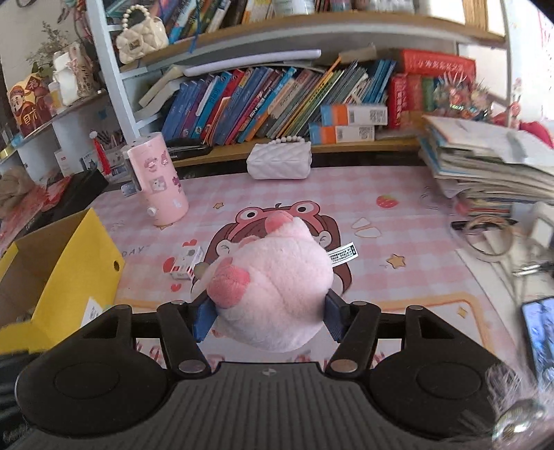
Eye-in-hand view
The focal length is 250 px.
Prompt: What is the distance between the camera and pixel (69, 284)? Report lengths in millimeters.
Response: 237 mm.

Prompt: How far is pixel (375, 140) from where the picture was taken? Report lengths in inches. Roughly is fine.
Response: 20 in.

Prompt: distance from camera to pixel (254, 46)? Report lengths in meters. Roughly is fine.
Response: 0.52 m.

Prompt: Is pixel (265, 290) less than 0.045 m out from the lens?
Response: No.

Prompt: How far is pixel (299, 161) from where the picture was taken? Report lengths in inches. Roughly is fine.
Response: 18 in.

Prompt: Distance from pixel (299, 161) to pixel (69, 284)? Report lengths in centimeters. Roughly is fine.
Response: 42 cm.

